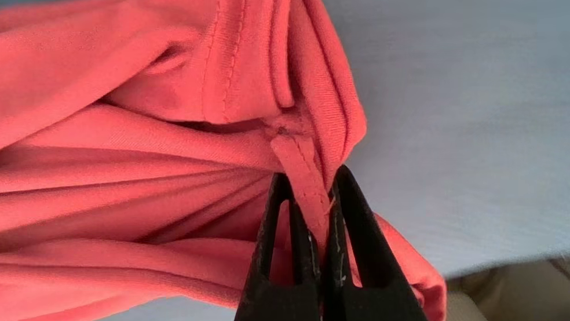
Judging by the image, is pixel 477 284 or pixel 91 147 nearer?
pixel 91 147

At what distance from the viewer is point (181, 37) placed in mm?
125

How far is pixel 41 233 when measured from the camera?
0.484ft

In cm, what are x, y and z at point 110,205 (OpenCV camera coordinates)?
(-7.0, 1.8, 14.7)

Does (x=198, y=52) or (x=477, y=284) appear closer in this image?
(x=198, y=52)

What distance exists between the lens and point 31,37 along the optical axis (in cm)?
12.6

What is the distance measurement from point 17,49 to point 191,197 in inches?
3.12

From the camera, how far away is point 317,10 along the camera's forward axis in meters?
0.121

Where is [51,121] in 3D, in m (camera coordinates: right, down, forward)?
(-0.084, -0.014, 0.130)

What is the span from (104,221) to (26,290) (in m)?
0.046

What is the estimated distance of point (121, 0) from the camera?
0.136m

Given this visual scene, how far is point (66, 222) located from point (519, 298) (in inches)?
41.63

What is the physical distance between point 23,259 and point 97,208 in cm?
3.4

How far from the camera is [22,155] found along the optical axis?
0.457 ft

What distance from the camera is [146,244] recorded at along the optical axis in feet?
0.477

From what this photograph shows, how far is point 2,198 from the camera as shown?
140mm

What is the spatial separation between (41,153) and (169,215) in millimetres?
53

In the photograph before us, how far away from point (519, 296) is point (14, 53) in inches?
43.12

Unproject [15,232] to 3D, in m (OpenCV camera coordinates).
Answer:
(-0.109, 0.029, 0.147)

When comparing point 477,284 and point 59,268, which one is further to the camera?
point 477,284

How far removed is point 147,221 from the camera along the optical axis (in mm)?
148
